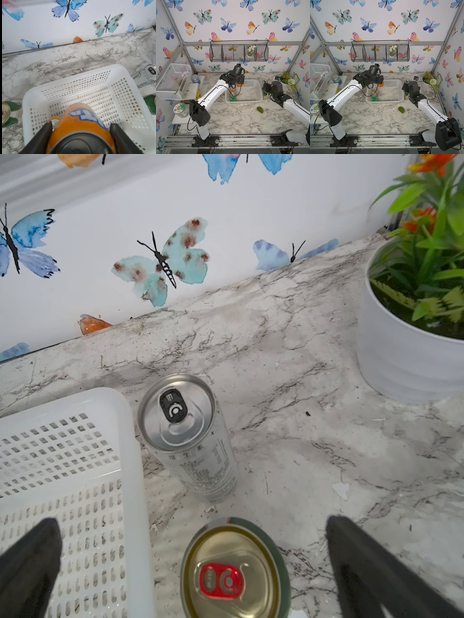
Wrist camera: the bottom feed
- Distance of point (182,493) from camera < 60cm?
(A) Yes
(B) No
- A
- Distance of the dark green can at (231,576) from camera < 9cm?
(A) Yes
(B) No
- B
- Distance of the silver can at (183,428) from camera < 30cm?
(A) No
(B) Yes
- B
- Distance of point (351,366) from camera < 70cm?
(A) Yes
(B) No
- A
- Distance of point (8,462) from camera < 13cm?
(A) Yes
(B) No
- B
